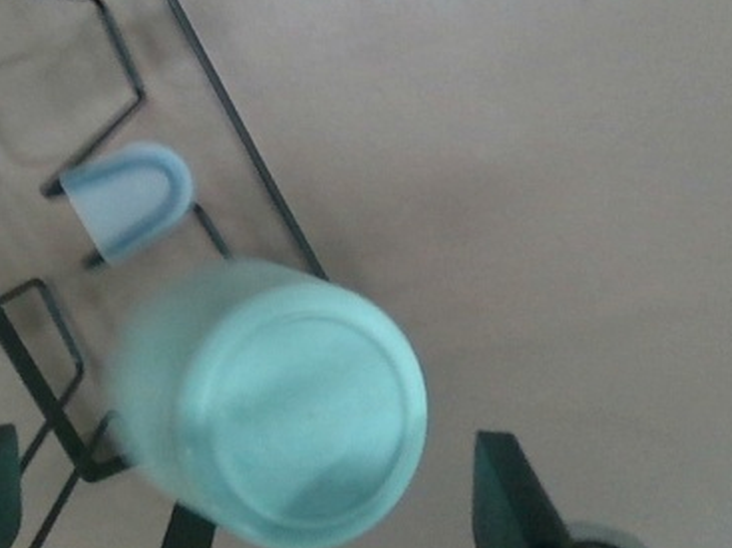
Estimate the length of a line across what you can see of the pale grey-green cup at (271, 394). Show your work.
Physical span ≈ 5.9 cm
Opposite edges: (210, 518), (328, 281)
Span in the image = sqrt((328 - 210)^2 + (518 - 281)^2) = 265 px
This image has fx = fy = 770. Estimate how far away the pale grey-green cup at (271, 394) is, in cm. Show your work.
Depth = focal length * physical span / span in the image = 770 * 5.9 / 265 = 17.1 cm
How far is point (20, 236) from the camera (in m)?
0.318
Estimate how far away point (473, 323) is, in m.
0.320
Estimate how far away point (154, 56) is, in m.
0.305
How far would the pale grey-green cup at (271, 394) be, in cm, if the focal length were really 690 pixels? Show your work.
Depth = focal length * physical span / span in the image = 690 * 5.9 / 265 = 15.4 cm
